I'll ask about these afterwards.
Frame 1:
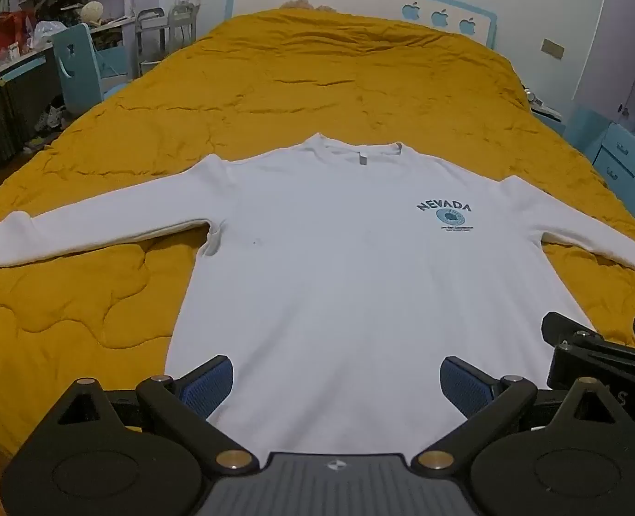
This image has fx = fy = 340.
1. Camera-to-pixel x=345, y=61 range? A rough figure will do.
1.39 m
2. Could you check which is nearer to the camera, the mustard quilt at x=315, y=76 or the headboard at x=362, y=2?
The mustard quilt
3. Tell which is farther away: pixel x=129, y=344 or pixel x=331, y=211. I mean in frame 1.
Pixel x=331, y=211
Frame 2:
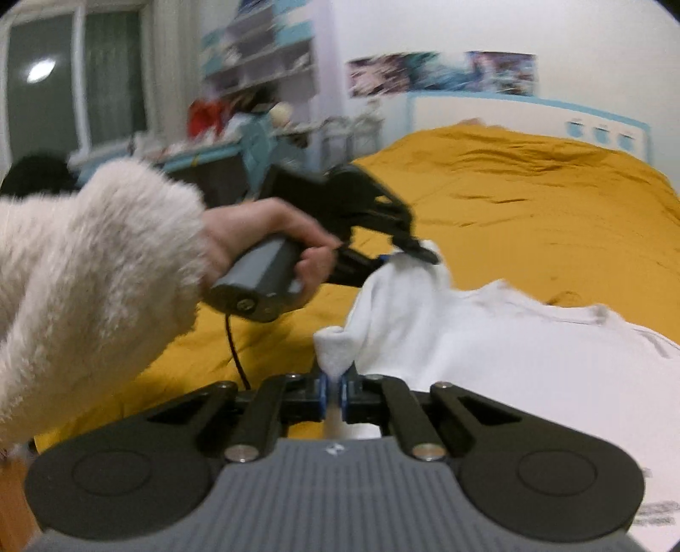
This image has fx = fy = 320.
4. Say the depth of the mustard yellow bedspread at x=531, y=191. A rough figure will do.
0.99 m
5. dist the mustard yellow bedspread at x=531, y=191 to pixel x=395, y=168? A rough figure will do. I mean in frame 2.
0.60 m
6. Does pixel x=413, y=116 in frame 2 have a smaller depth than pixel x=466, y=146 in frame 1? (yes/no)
No
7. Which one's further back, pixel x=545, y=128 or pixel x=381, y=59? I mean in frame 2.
Pixel x=381, y=59
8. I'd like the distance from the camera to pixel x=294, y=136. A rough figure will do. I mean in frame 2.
2.10 m
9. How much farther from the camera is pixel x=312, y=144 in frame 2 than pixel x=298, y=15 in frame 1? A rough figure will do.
0.56 m
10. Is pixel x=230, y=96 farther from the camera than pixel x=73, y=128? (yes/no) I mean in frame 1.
Yes
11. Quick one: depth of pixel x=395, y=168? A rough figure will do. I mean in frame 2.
1.34 m
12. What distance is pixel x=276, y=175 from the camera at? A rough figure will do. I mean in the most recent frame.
0.28 m
